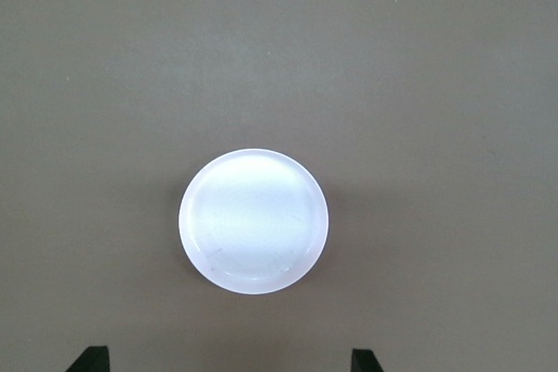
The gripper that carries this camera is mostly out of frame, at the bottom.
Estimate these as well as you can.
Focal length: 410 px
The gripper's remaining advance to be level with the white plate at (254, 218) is 37 cm.
